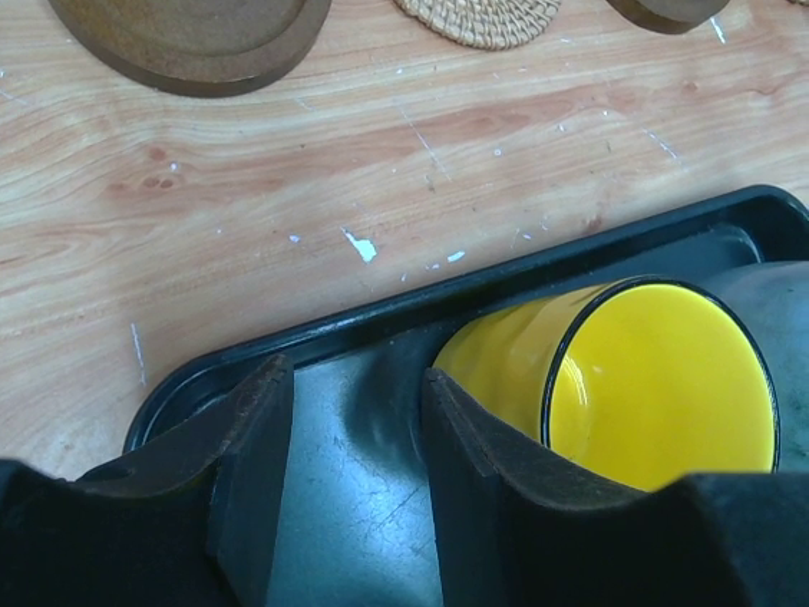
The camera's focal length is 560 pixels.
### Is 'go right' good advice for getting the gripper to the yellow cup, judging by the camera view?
yes

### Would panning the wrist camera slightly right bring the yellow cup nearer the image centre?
yes

